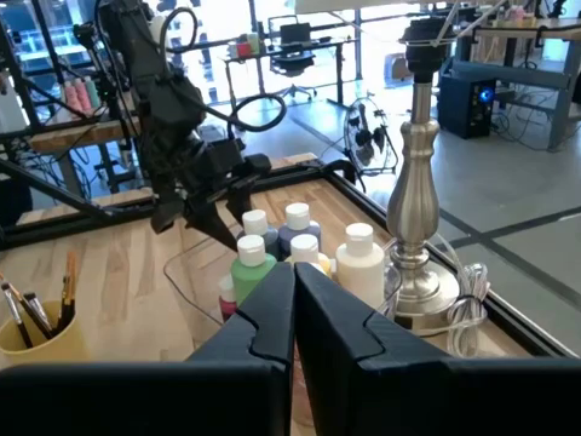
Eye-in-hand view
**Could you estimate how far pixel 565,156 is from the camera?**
Roughly 2.9 m

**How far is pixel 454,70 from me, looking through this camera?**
Roughly 3.4 m

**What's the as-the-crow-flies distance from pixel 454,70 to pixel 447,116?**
Roughly 0.4 m

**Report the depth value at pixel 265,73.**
Roughly 4.4 m

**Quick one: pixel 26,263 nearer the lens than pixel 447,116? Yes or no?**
Yes

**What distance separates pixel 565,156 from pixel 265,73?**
Roughly 2.9 m

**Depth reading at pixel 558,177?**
Roughly 2.7 m

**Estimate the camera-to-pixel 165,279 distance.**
Roughly 0.6 m

